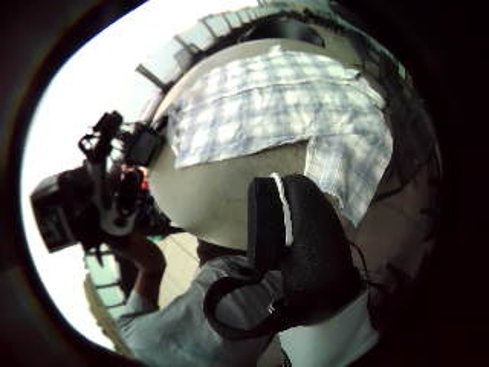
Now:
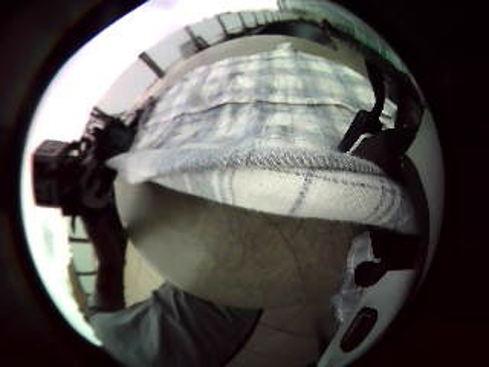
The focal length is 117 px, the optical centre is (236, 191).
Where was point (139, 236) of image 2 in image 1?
[192, 217]
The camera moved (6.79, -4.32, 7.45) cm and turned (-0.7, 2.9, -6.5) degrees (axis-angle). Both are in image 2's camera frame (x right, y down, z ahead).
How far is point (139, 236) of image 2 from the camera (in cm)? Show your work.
Same point in image 1: (192, 217)
Lens distortion: too large to triangulate
Estimated depth: about 18.0 cm
